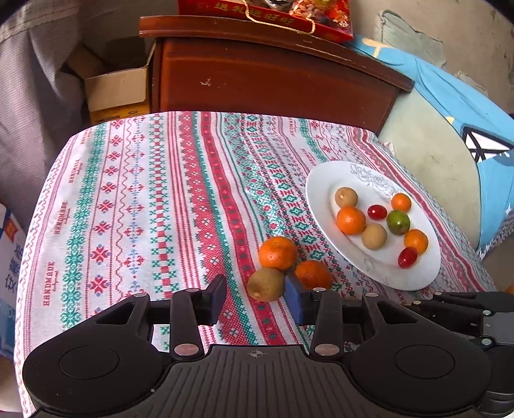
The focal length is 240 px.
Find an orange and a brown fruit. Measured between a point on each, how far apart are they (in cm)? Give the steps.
Orange: pixel (277, 251), depth ≈ 18.8 cm
Brown fruit: pixel (265, 286), depth ≈ 16.9 cm
Offset across the image ≈ 2.5 cm
Depth offset = 18.8 - 16.9 = 1.9 cm
Total distance = √(offset across the image² + depth offset²) = √(2.5² + 1.9²) = 3.1 cm
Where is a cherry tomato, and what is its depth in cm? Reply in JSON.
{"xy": [407, 257], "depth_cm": 22.3}
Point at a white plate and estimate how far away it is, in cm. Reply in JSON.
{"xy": [373, 187], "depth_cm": 32.2}
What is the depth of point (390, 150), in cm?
45.1
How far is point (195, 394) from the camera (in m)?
0.04
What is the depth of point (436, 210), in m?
0.33
